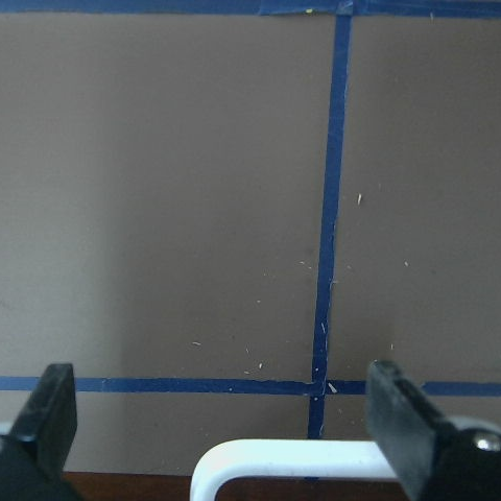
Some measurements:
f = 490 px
Image-frame vertical shift to point the fingers at the handle at [291, 450] = down
left or right from the fingertips to the handle at [291, 450] = right
forward TCP travel left to the handle at [291, 450] = 0.3 inches
